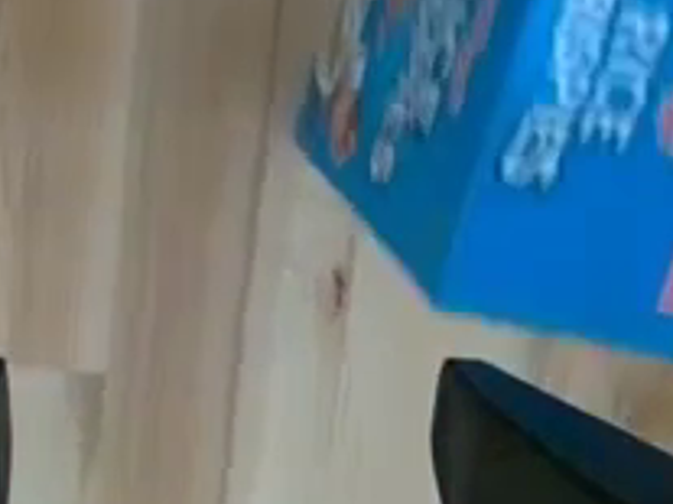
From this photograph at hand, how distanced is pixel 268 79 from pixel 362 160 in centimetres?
6.9

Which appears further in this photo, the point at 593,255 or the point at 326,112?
the point at 326,112

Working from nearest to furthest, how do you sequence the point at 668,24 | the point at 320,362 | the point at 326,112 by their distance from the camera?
the point at 668,24, the point at 326,112, the point at 320,362

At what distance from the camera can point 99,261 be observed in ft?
0.864

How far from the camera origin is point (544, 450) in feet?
0.288

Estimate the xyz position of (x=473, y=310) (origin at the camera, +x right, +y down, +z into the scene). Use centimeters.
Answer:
(1.8, 0.8, 15.4)

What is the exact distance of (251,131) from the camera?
0.261m

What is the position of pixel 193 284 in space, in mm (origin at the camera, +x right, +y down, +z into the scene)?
(-38, 8, 270)

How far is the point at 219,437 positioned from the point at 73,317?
0.052 metres

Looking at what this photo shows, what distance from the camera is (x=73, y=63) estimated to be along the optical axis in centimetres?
24.7

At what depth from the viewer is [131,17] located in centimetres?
24.7

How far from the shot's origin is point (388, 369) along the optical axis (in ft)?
0.946

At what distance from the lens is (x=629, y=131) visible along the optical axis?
0.149 metres

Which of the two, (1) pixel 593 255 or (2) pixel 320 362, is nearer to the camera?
(1) pixel 593 255

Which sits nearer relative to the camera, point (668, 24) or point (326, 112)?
point (668, 24)

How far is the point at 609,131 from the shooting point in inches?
5.85

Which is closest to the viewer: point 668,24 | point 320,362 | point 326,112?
point 668,24

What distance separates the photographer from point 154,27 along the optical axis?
0.249 m

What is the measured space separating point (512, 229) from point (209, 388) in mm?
147

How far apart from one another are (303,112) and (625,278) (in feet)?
0.384

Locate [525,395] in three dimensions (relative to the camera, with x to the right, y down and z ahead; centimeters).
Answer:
(1.6, 1.3, 10.1)

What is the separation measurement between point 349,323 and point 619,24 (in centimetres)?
15.0

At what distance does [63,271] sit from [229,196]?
47 mm
